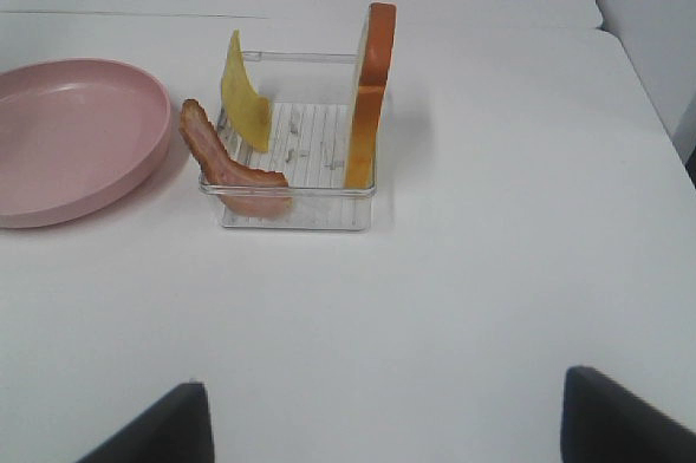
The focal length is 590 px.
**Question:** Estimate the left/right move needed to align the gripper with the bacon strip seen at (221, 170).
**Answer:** Estimate: 0.112 metres to the left.

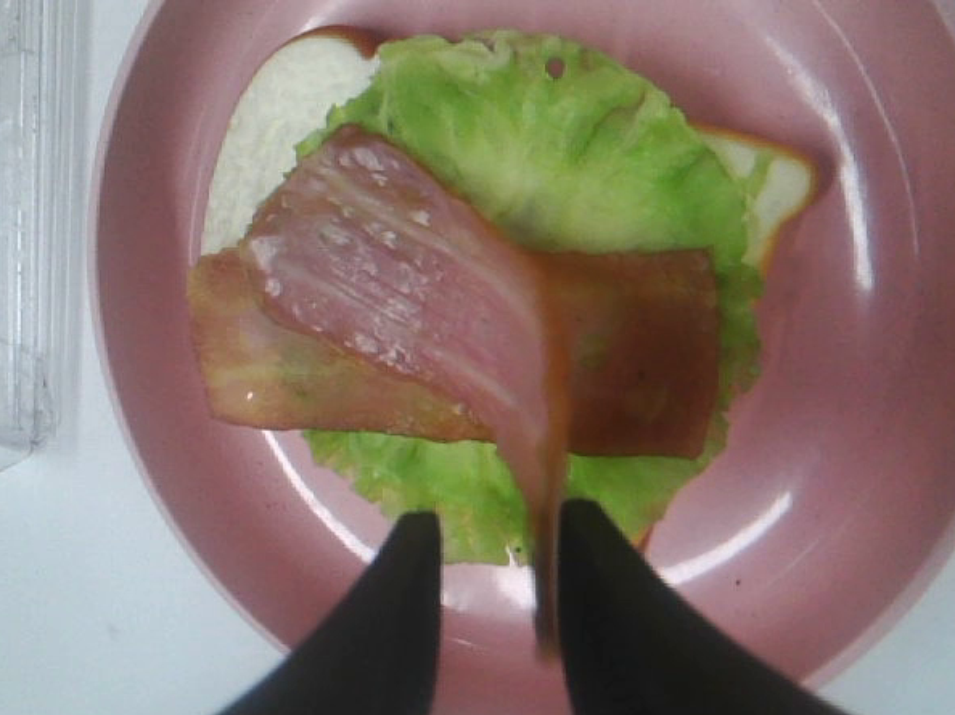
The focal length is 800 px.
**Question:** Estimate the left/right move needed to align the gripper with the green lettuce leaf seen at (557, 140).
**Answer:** Estimate: 0.016 metres to the right.

